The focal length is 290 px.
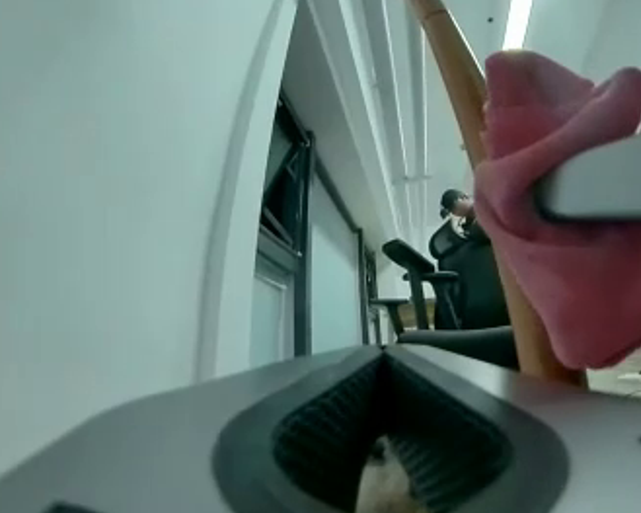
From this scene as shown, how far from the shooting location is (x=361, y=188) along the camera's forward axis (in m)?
2.08

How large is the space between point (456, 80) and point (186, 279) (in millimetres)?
437

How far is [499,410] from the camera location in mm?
62

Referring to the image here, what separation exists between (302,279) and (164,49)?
3.829ft

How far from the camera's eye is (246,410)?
0.07 metres

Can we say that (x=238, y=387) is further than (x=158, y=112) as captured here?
No

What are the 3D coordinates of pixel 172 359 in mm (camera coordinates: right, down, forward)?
(-214, 151, 415)

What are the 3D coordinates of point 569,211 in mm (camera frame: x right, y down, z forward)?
(84, -12, 77)

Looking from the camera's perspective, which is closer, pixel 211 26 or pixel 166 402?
pixel 166 402

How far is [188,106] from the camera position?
422mm

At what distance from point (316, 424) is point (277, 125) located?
59.71 inches

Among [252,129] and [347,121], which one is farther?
[347,121]

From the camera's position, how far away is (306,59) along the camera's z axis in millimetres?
1203

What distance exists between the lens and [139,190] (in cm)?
35.6

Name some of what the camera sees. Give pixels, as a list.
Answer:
- coat rack (452, 80)

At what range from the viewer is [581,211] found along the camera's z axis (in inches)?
2.83

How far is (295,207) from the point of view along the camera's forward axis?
1537mm

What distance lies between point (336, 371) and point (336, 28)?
1519 mm
